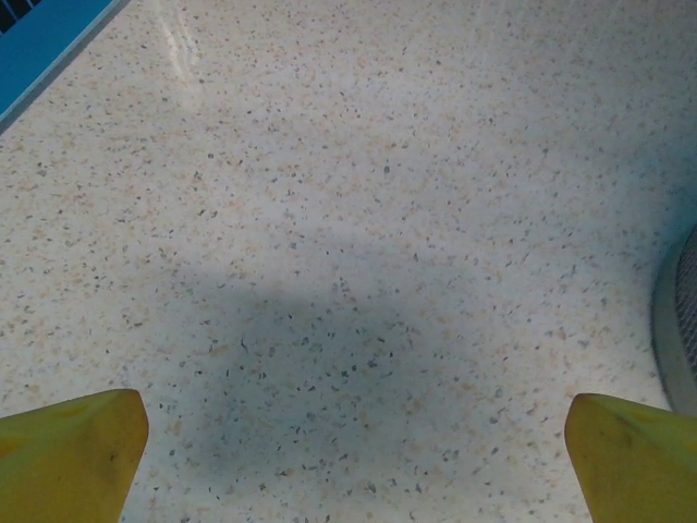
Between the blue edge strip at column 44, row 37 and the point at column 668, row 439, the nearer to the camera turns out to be the point at column 668, row 439.
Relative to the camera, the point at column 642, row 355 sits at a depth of 7 inches.
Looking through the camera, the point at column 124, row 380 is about 7 inches away.
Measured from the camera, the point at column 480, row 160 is 9 inches away.
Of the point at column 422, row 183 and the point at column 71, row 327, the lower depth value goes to the point at column 71, row 327.
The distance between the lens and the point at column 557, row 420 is 7 inches.
